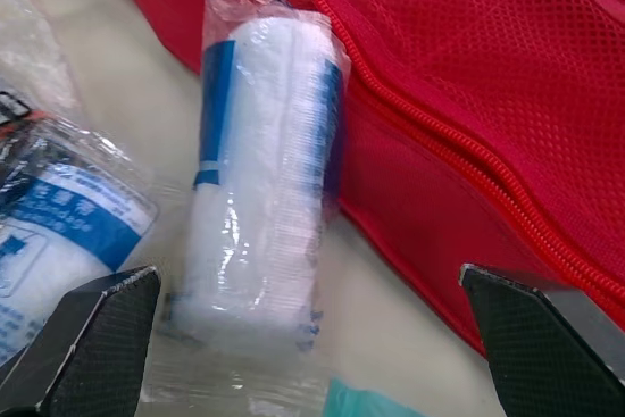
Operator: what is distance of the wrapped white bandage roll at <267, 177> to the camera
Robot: Approximately 4.3 in.
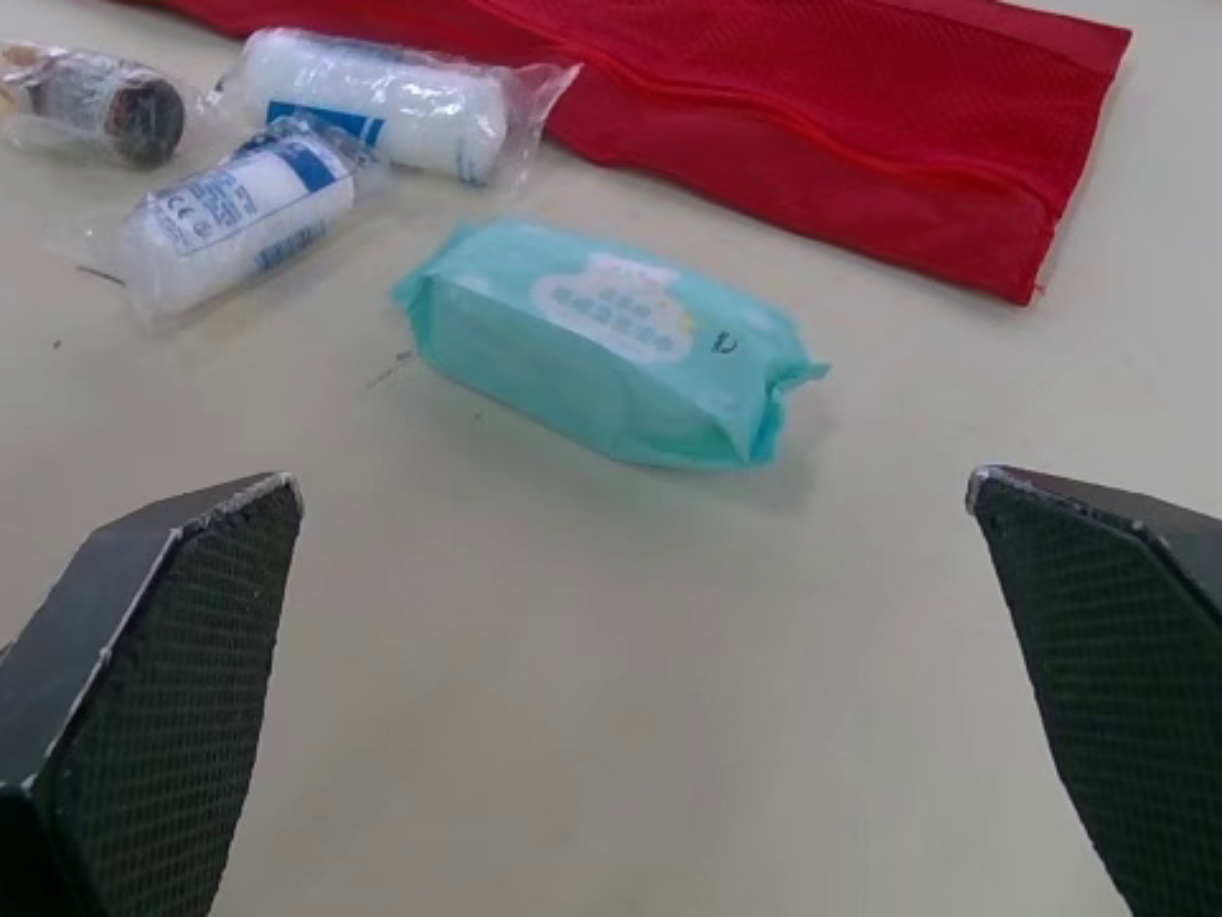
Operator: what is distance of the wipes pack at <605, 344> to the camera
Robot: Approximately 9.0 in.
